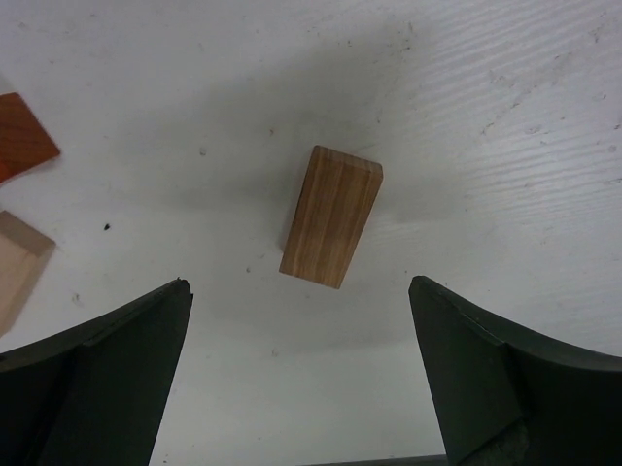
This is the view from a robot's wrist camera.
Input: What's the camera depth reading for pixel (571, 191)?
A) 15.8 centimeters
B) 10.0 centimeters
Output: A)
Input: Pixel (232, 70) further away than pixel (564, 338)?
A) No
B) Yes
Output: A)
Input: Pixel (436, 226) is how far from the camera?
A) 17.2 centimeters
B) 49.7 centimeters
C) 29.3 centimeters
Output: A)
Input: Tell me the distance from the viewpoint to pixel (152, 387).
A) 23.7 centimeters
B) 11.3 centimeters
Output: B)
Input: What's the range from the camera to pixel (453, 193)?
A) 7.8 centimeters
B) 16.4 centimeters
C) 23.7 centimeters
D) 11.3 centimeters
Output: B)
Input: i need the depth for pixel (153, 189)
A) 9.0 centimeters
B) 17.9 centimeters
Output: B)
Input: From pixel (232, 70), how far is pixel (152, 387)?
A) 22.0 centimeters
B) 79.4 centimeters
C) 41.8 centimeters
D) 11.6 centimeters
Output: D)
